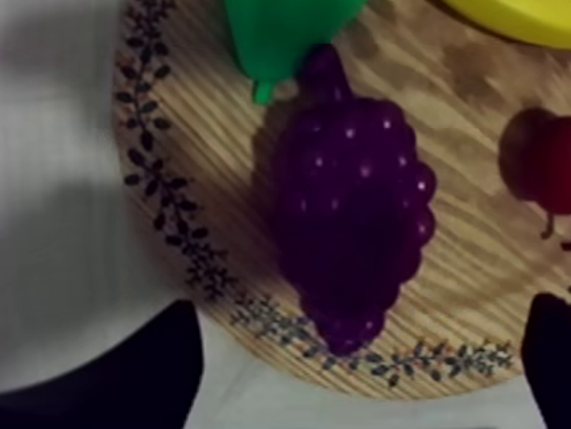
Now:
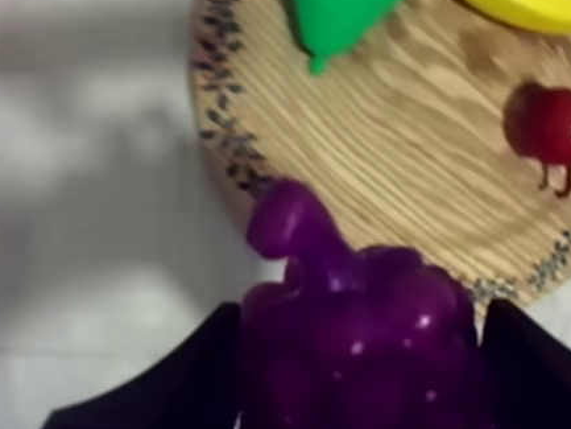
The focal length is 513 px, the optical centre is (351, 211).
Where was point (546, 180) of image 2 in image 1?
[551, 228]
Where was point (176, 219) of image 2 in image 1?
[105, 274]
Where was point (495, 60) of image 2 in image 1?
[489, 81]
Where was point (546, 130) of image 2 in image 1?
[552, 170]
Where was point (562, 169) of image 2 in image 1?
out of view
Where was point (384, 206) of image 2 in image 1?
hidden
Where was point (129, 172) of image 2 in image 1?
[53, 219]
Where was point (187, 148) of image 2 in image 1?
[114, 193]
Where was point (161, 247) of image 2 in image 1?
[91, 304]
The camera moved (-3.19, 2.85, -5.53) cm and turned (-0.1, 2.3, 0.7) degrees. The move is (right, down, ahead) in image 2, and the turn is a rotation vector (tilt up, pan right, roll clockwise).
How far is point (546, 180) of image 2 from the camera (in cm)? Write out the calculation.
Same point in image 1: (551, 228)
Lens distortion: too large to triangulate
Depth ≈ 33.5 cm
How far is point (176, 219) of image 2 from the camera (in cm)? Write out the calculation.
Same point in image 1: (105, 274)
Lens distortion: too large to triangulate
Depth ≈ 28.9 cm
